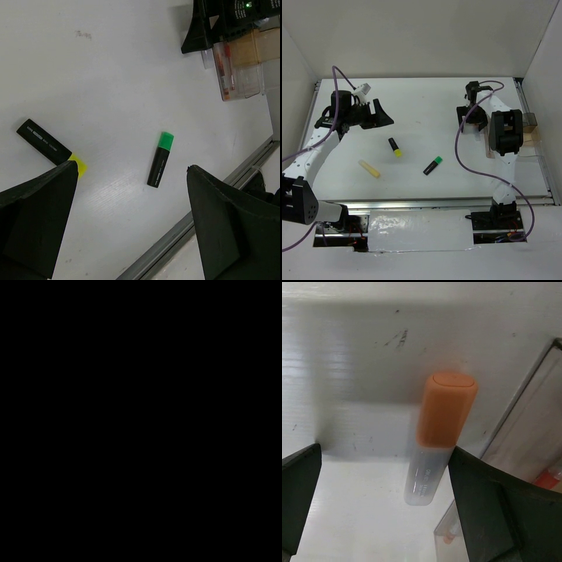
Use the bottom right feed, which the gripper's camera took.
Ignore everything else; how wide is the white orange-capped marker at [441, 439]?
About 2.2 cm.

